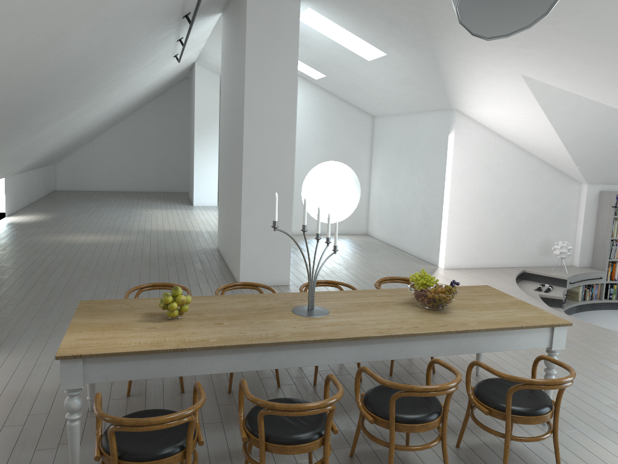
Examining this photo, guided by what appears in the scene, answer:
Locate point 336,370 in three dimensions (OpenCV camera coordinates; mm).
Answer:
(242, 1363, 4719)

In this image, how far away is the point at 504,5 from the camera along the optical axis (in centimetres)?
59

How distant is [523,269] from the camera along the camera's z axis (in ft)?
30.0

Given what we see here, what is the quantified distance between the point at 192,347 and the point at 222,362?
219mm

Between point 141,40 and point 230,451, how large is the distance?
17.7 ft

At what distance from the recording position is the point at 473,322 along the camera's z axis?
370cm

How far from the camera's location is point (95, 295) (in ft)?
21.8

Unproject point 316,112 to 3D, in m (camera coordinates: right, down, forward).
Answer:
(0.16, -2.19, 11.37)

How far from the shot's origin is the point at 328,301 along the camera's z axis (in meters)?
4.03

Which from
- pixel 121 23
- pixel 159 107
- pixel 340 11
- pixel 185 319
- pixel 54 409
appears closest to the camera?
pixel 185 319

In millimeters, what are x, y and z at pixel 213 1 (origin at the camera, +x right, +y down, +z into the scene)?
(-1359, -3042, 7599)

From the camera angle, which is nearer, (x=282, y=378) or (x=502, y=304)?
(x=502, y=304)

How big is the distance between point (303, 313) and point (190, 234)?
7.83 m

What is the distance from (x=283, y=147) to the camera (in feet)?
23.6

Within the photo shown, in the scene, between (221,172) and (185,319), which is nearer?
(185,319)

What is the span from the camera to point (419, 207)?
31.9ft

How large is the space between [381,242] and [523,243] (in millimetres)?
2881

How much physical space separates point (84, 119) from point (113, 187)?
7957 millimetres

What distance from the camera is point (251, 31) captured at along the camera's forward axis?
687cm

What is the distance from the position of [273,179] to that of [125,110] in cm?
1051

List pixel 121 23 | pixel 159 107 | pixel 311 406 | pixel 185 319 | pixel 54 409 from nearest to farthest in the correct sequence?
1. pixel 311 406
2. pixel 185 319
3. pixel 54 409
4. pixel 121 23
5. pixel 159 107

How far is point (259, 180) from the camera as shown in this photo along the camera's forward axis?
716cm

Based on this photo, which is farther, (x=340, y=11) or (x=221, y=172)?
(x=221, y=172)
